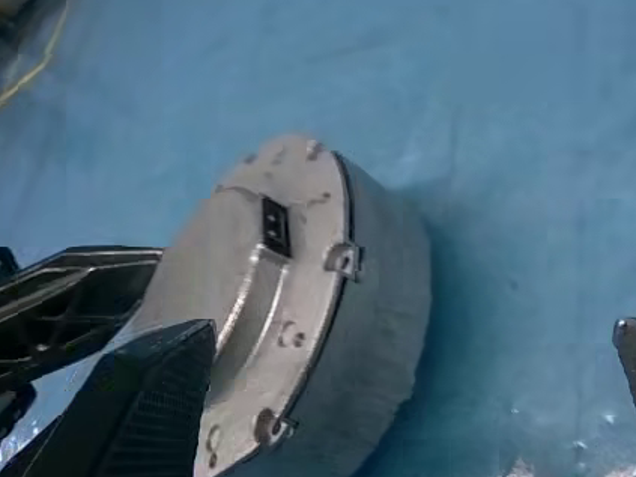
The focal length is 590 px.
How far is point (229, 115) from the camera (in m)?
0.314
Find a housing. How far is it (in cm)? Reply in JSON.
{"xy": [376, 310], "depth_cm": 14.1}
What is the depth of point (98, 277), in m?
0.167
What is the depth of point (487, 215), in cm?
17.5
